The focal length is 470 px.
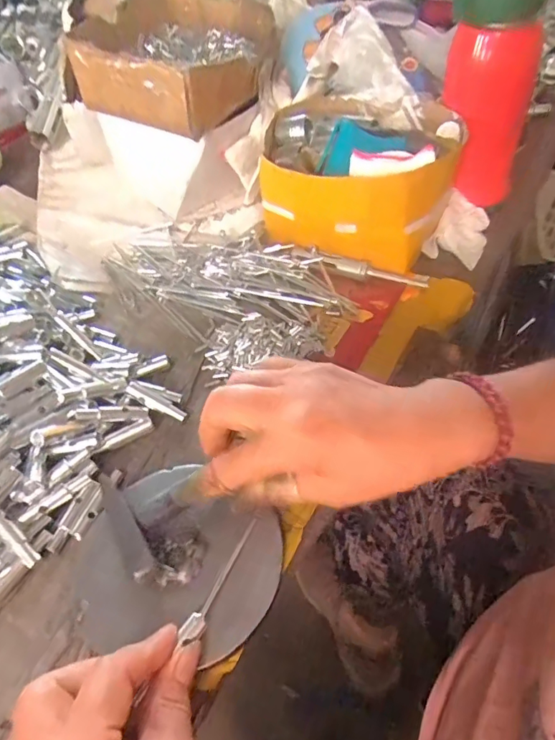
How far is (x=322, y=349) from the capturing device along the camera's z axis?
39.9 cm

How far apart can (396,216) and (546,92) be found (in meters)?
0.429

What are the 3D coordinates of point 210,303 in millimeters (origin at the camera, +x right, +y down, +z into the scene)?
(-62, -61, 459)

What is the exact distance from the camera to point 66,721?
0.633 feet

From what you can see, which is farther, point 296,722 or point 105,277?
point 296,722

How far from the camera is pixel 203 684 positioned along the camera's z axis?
9.94 inches

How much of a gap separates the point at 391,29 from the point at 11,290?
1.785 ft

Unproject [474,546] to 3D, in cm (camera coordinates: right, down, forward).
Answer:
(19.3, 17.2, 44.1)

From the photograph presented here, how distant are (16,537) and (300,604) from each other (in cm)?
57.4

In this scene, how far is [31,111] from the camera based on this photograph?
70.2 centimetres

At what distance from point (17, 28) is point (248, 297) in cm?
59.9

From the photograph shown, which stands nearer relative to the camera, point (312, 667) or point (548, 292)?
point (312, 667)

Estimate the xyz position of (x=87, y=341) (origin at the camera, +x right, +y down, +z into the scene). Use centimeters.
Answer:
(-16.3, -2.3, 42.3)

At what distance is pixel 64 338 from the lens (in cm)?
41.0

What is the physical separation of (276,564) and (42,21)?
865 millimetres

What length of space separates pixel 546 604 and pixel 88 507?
0.307 metres

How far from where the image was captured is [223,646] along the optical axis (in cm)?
25.6

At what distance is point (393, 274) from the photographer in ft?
1.450

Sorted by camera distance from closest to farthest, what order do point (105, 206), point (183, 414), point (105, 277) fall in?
point (183, 414), point (105, 277), point (105, 206)

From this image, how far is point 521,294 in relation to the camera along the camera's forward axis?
0.862 meters

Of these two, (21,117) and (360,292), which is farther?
(21,117)

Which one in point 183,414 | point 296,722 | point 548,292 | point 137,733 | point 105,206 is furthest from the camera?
point 548,292

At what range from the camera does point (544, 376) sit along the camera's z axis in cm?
30.1
